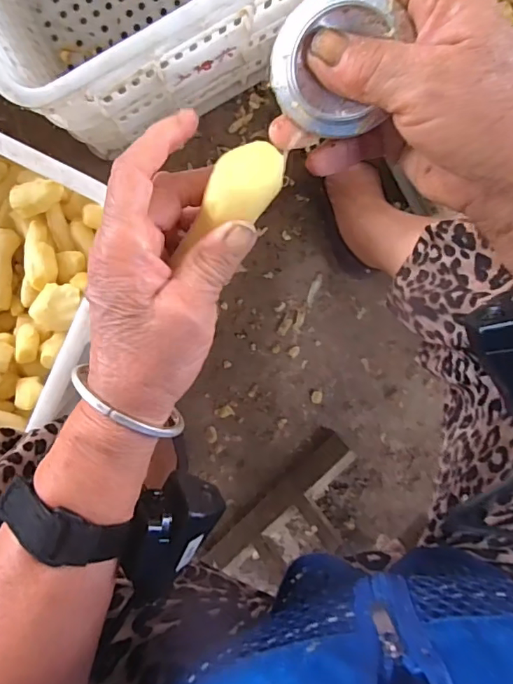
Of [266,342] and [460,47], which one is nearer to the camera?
[460,47]

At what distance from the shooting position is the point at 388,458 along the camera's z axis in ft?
2.528

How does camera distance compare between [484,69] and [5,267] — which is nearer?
[484,69]

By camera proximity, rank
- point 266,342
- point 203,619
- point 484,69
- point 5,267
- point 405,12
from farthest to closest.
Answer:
point 266,342, point 5,267, point 203,619, point 405,12, point 484,69

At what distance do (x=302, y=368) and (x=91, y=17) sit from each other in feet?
1.839

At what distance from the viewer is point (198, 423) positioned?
735 mm

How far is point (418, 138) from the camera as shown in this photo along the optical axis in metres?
0.216

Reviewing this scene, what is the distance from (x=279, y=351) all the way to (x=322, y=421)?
0.120m

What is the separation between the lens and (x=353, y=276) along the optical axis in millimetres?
718

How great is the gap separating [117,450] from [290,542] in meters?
0.599

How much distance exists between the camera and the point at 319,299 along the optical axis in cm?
71.4

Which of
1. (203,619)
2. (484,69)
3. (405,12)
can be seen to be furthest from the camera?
(203,619)

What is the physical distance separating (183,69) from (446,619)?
0.490 m

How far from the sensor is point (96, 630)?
0.273 m

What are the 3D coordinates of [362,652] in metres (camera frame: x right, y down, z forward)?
(0.044, 0.133, 0.237)

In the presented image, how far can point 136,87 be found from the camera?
47.4 centimetres

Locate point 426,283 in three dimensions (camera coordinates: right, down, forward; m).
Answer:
(0.153, -0.056, 0.479)

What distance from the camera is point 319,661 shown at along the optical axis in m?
0.236

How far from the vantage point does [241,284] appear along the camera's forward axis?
0.691 m

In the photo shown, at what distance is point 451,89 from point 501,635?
0.756ft

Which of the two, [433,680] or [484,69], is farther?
[433,680]

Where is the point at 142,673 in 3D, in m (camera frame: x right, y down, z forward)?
(-0.078, 0.220, 0.348)

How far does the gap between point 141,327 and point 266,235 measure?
482 millimetres
